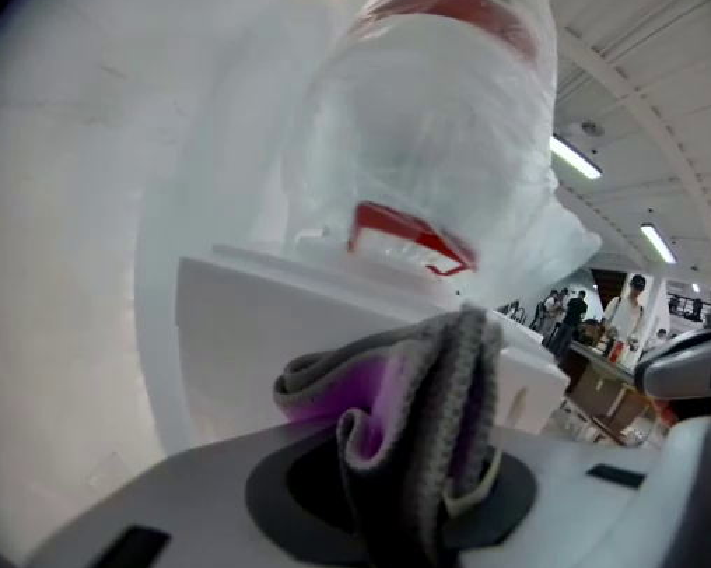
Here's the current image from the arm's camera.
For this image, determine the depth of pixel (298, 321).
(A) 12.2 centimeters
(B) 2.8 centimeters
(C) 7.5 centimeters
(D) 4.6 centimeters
(A) 12.2 centimeters
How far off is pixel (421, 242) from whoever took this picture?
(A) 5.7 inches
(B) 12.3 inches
(A) 5.7 inches
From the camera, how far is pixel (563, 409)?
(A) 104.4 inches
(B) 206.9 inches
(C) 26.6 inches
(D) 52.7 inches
(D) 52.7 inches
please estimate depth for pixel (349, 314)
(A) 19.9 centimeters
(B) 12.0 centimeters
(B) 12.0 centimeters
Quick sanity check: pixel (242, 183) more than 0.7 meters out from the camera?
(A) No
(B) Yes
(A) No
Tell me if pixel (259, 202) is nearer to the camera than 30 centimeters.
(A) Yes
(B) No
(B) No
